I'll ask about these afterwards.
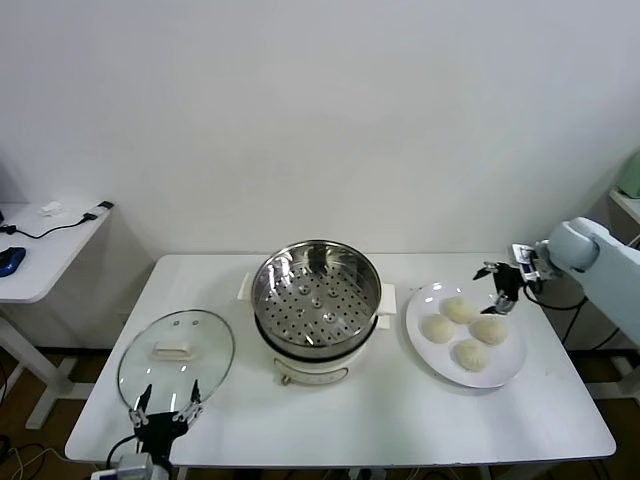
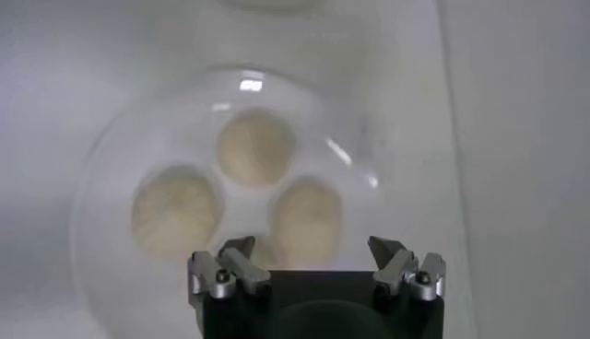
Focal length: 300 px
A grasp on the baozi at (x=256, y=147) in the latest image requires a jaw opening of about 81 millimeters.
